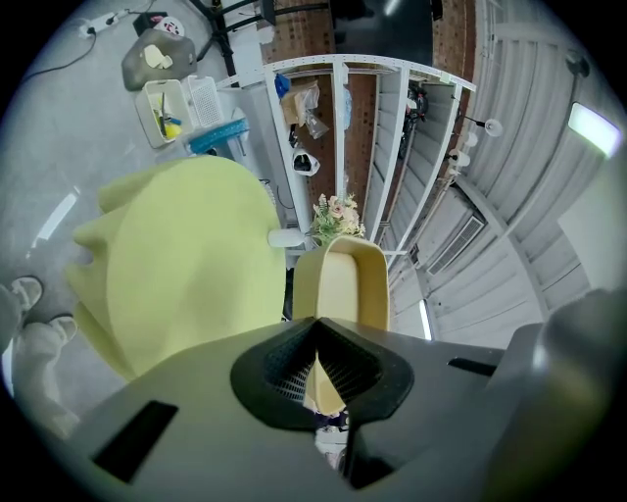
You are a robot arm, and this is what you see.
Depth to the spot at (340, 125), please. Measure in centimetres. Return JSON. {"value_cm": 89}
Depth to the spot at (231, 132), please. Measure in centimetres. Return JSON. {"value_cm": 85}
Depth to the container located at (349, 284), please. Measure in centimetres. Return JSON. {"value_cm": 16}
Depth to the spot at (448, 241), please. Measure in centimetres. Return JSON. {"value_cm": 187}
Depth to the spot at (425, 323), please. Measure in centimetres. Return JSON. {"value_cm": 211}
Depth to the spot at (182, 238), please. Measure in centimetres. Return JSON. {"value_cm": 19}
